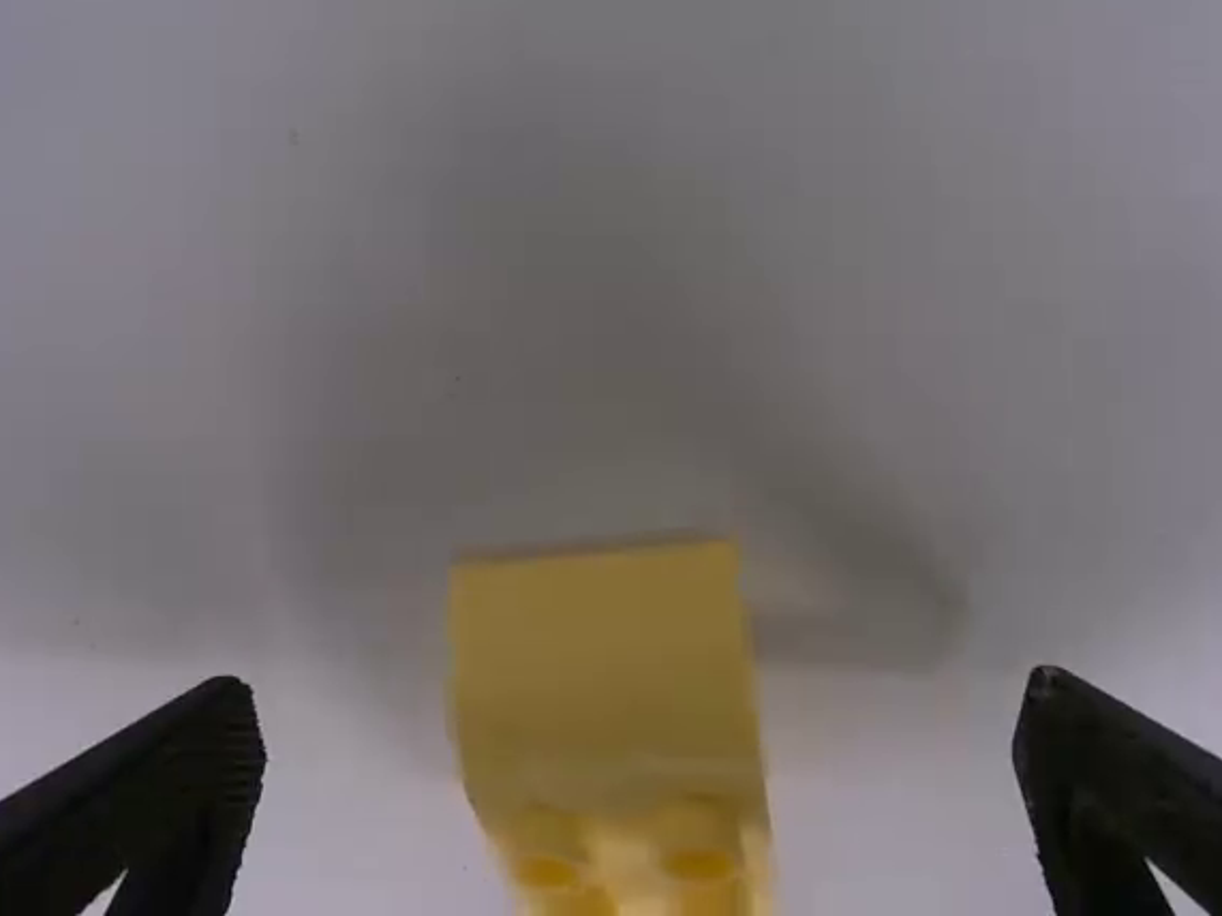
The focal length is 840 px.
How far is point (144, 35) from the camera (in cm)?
6.5
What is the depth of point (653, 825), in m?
0.088
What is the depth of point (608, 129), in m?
0.068
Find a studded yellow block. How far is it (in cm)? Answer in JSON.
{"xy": [611, 681], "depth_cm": 8.6}
